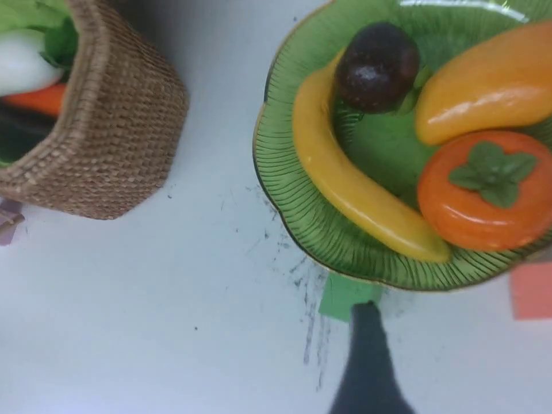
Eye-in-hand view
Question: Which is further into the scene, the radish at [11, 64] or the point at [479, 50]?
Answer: radish at [11, 64]

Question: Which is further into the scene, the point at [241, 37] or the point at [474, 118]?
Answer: point at [241, 37]

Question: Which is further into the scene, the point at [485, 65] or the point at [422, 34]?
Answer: point at [422, 34]

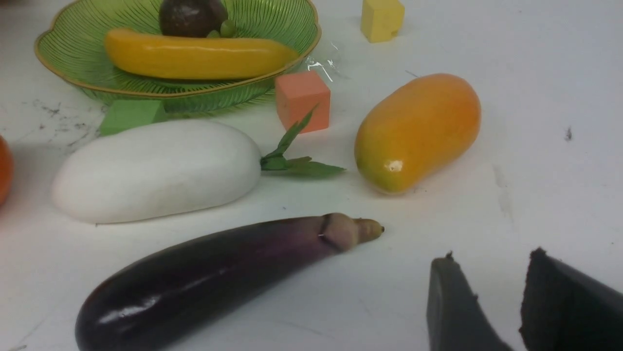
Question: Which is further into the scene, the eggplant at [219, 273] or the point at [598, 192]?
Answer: point at [598, 192]

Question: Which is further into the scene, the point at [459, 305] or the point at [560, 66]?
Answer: point at [560, 66]

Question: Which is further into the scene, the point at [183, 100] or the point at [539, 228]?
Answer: point at [183, 100]

